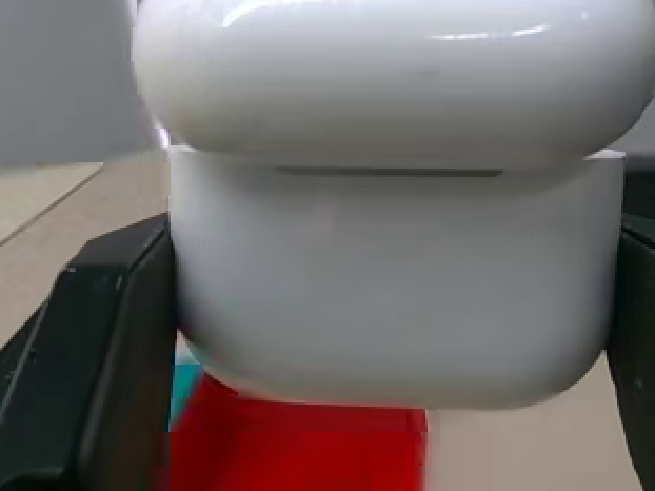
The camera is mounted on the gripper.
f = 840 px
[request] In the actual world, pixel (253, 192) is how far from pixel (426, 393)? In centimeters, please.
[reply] It comes to 2.8 centimeters.
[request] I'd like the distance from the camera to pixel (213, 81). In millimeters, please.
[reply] Pixel (213, 81) sits about 73 millimeters away.
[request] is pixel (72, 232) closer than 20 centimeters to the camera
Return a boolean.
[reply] False
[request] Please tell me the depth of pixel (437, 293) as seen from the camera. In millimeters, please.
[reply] I'd say 86 millimeters.
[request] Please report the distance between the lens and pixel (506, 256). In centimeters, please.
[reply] 8.4 centimeters or so.
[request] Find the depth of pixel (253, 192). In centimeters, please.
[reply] Depth: 8.5 centimeters.
